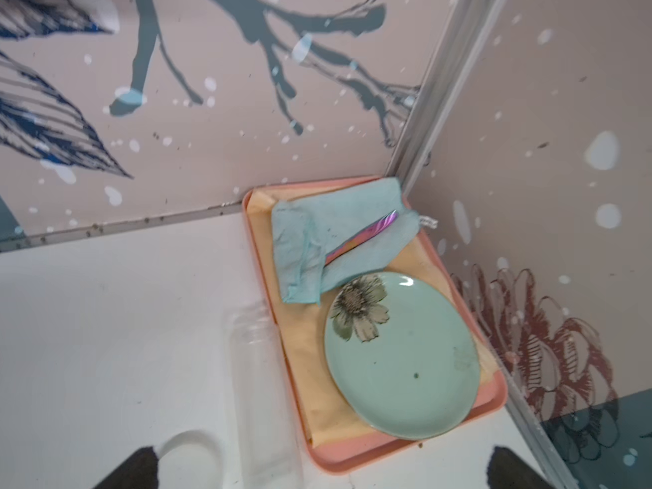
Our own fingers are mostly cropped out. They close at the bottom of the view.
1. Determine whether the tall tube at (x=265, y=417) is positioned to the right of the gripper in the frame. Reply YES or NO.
NO
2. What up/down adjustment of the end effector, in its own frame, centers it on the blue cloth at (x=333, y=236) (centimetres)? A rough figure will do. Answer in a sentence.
The up/down move of the end effector in its own frame that lines it up with the blue cloth at (x=333, y=236) is 9 cm down.
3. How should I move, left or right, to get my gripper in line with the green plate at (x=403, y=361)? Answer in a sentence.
The lateral correction needed for the green plate at (x=403, y=361) is to the right.
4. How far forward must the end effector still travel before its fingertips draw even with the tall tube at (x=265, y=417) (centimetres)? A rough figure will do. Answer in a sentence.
In the gripper's forward direction, the gap from the tips to the tall tube at (x=265, y=417) measures 20 cm.
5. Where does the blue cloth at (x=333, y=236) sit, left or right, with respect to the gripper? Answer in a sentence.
To reach the blue cloth at (x=333, y=236), the hand has to go right.
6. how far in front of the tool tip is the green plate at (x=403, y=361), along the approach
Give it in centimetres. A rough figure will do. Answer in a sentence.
In the pointing direction, the distance still to close between the jaws and the green plate at (x=403, y=361) is 26 cm.
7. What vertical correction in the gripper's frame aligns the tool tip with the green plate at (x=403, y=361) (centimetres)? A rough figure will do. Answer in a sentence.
The up/down move of the end effector in its own frame that lines it up with the green plate at (x=403, y=361) is 19 cm down.
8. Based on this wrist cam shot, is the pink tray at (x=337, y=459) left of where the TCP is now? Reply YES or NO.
NO
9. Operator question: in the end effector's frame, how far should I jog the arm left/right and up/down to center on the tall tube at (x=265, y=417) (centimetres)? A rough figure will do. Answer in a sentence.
The in-plane displacement from the gripper axis to the tall tube at (x=265, y=417) amounts to 6 cm left and 21 cm down.
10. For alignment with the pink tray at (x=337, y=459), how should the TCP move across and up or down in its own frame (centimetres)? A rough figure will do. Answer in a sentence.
The in-plane displacement from the gripper axis to the pink tray at (x=337, y=459) amounts to 2 cm right and 23 cm down.
